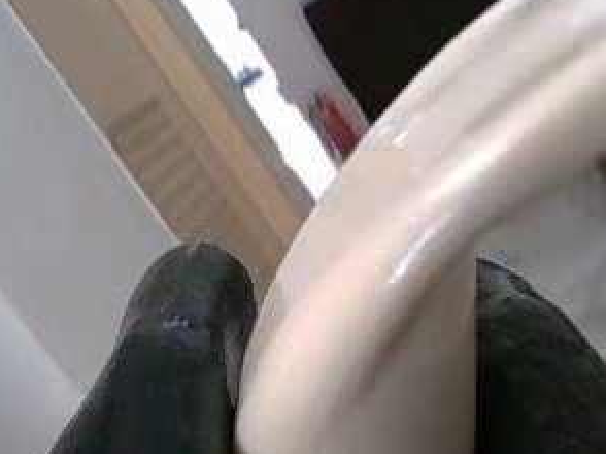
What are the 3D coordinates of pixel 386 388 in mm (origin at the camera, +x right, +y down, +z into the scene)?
(6, 11, 59)

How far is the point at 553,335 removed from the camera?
0.072m

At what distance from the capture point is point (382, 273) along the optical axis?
58 mm

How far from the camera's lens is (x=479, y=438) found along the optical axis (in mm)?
64

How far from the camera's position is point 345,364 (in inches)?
2.29

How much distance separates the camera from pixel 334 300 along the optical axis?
5.8cm

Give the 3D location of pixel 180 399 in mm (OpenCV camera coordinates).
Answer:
(-8, 12, 56)

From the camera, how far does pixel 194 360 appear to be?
6.0 cm

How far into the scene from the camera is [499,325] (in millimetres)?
71

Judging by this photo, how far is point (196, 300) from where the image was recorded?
66mm

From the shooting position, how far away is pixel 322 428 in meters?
0.059
